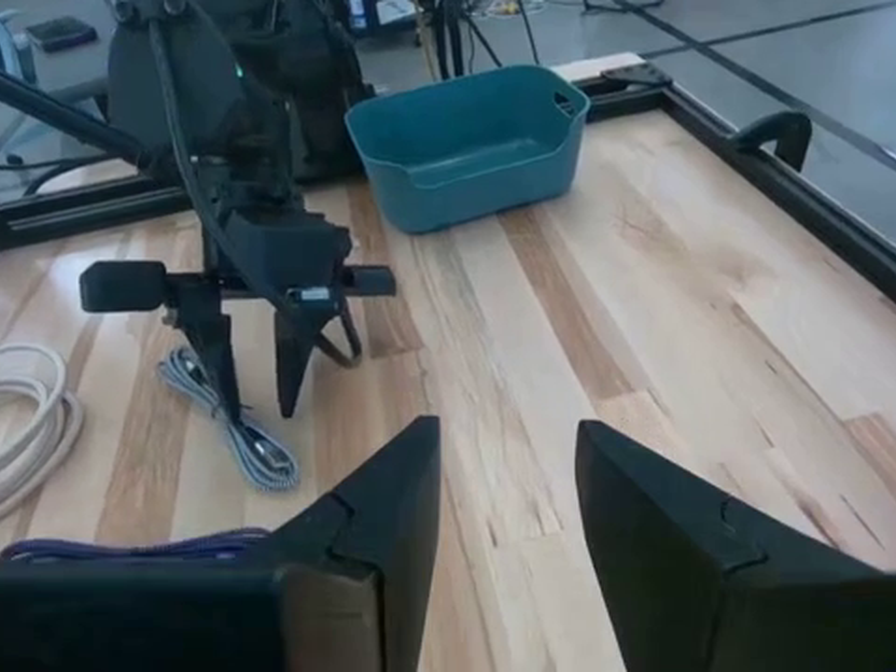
Is the breadth of the teal bin at pixel column 465, row 140 smaller than 0.09 m?
no
